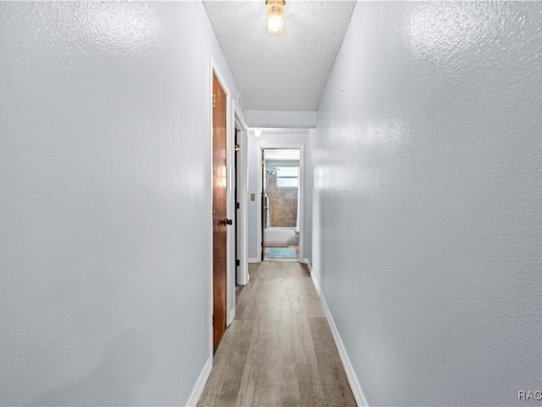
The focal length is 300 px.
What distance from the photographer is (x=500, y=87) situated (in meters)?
0.60

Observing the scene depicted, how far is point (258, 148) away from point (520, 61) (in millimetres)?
4965

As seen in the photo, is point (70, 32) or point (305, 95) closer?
point (70, 32)

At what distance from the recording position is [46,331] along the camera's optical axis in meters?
0.67

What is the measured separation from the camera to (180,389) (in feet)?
5.01

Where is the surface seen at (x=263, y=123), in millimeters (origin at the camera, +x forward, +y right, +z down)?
(4141, -92, -1112)

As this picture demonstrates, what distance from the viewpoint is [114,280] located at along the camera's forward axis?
36.4 inches

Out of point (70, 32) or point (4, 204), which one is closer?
point (4, 204)

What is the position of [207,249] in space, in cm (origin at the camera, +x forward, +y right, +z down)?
(206, -43, 32)

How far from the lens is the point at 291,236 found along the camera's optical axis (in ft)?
25.3

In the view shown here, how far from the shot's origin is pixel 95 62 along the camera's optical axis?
2.69ft

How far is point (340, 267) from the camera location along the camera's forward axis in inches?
93.2

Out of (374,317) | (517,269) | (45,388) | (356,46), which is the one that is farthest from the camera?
(356,46)

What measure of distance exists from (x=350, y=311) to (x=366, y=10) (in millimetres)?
1824

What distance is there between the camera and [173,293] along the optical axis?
56.3 inches

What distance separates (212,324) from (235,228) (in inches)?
64.9

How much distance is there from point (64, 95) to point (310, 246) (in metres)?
4.66

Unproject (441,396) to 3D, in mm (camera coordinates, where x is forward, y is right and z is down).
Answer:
(832, 492, 554)

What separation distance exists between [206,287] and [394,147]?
1.50 m

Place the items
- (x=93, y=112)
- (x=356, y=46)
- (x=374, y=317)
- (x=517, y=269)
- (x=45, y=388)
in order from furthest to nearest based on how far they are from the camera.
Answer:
(x=356, y=46)
(x=374, y=317)
(x=93, y=112)
(x=45, y=388)
(x=517, y=269)

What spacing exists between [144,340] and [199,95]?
1391 millimetres

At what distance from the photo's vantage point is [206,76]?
200 cm

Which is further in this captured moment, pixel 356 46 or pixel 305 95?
pixel 305 95
